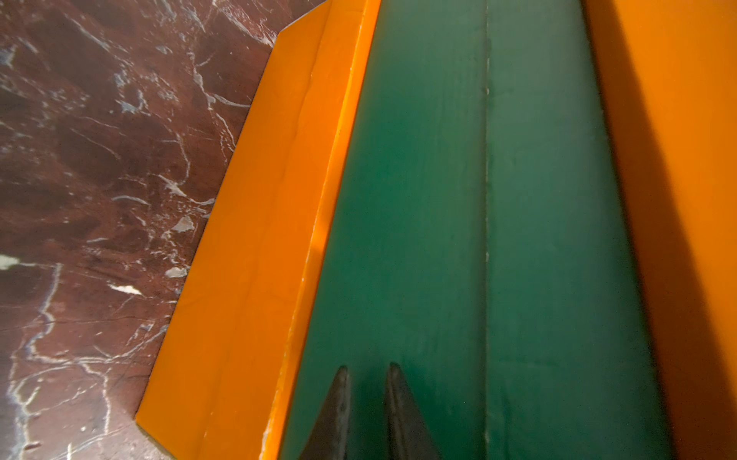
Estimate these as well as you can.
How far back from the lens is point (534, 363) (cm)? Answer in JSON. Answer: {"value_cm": 7.6}
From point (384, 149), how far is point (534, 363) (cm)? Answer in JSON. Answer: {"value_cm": 10.6}
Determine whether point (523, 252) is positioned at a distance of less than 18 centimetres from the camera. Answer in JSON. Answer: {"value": true}
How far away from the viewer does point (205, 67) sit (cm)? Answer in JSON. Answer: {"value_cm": 20.4}
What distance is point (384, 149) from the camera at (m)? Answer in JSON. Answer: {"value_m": 0.137}
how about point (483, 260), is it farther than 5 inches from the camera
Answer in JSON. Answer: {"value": false}
